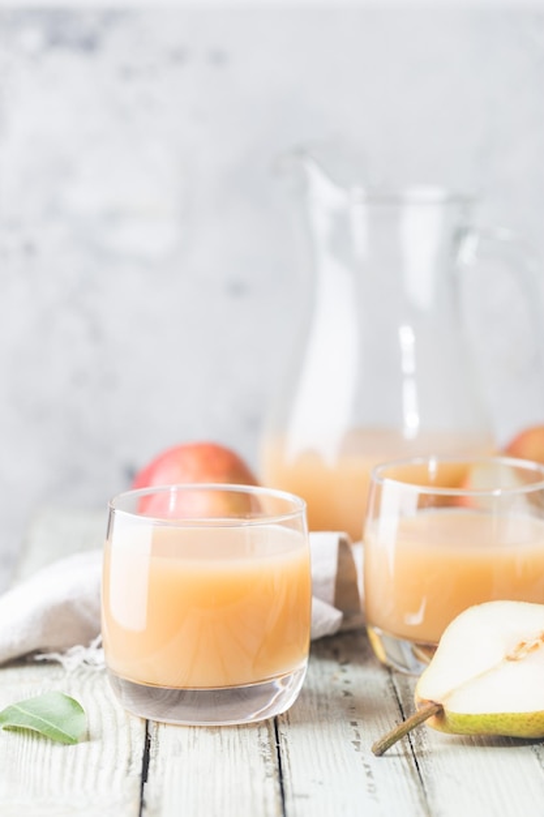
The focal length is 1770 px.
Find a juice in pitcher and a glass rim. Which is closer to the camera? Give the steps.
Juice in pitcher: pixel (352, 471), depth ≈ 91.3 cm
Glass rim: pixel (218, 518), depth ≈ 74.5 cm
Comparison: 74.5 < 91.3
Closer to the camera: glass rim
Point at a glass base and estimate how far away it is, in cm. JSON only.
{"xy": [210, 701], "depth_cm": 71.4}
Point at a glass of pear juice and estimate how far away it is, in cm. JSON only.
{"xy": [206, 602], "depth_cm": 70.5}
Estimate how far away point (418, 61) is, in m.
1.083
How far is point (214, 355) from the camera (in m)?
1.110
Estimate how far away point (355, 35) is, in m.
1.079
